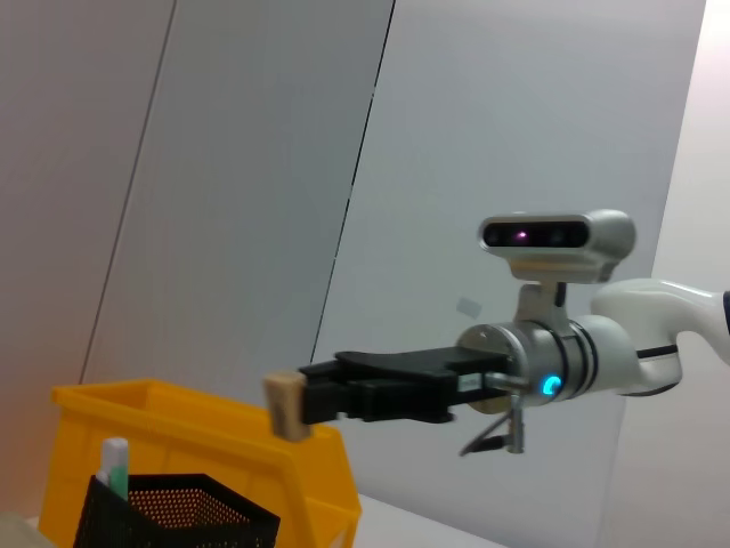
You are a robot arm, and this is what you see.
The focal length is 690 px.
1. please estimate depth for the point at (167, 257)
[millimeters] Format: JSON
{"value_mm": 650}
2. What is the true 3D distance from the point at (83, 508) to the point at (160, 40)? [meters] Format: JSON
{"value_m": 0.403}
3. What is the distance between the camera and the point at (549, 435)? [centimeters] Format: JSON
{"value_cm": 82.1}
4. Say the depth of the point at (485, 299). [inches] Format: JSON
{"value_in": 34.2}
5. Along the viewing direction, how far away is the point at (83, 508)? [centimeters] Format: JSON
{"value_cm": 35.0}
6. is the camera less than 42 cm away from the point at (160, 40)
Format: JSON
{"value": false}
